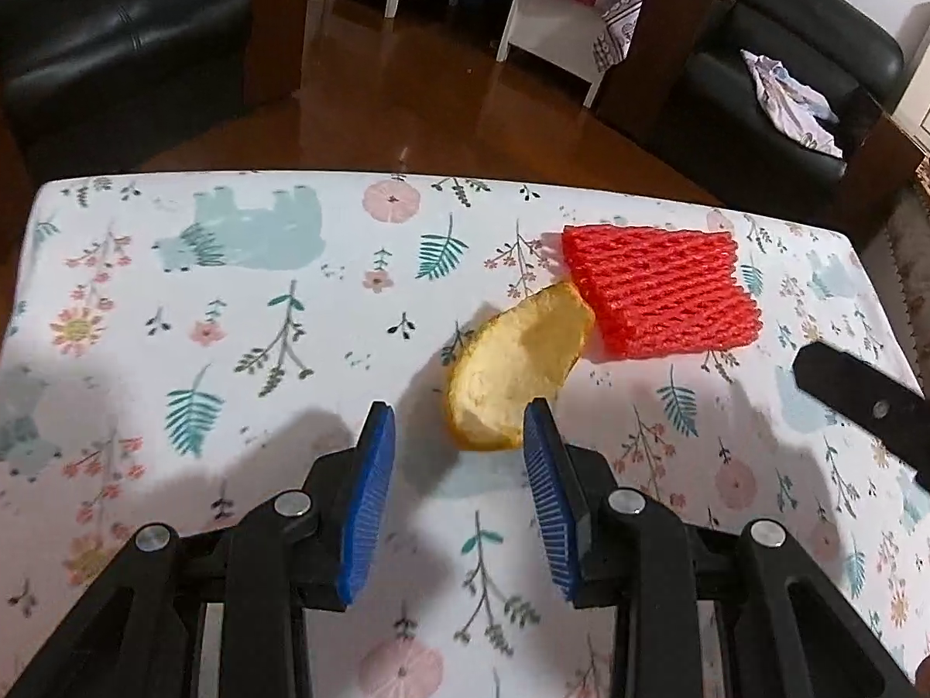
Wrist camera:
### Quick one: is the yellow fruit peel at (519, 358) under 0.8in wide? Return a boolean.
false

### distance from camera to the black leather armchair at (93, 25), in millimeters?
about 602mm

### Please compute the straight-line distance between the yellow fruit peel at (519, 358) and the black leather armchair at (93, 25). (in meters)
about 1.015m

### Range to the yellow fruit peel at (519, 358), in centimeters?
about 15.9cm

